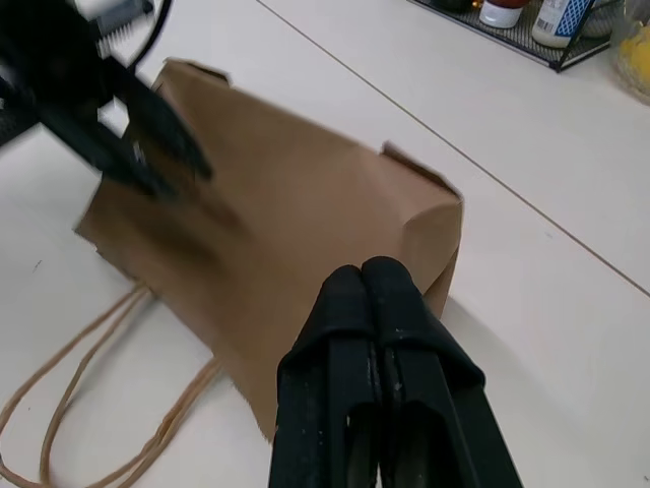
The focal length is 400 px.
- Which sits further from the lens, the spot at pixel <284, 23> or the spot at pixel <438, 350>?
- the spot at pixel <284, 23>
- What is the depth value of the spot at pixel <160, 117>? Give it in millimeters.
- around 189mm
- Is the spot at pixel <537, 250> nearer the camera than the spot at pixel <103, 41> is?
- no
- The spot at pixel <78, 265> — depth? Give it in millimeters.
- around 244mm
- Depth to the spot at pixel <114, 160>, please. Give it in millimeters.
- around 174mm
